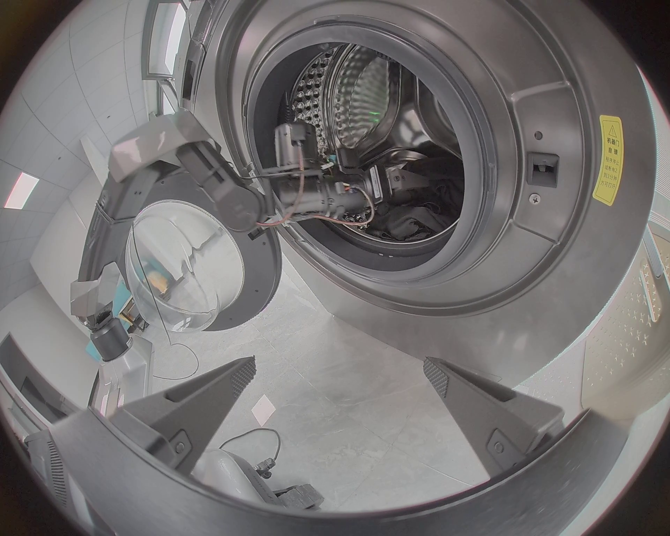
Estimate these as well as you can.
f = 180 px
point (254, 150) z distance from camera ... 9.2 inches
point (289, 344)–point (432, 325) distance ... 21.5 inches
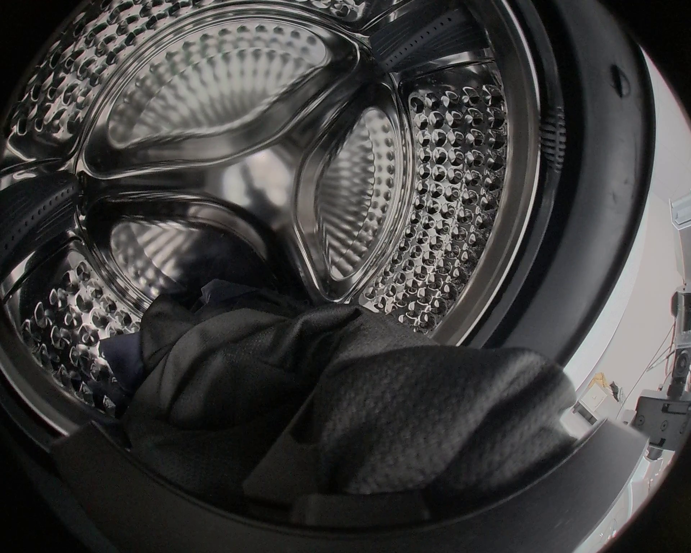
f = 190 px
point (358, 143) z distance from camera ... 9.1 inches
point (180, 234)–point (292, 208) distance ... 5.6 inches
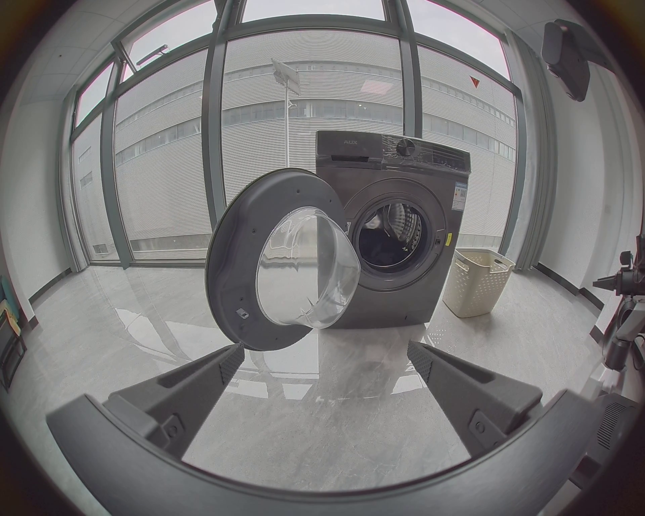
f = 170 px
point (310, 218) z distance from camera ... 15.2 inches
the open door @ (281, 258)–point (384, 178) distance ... 17.2 inches
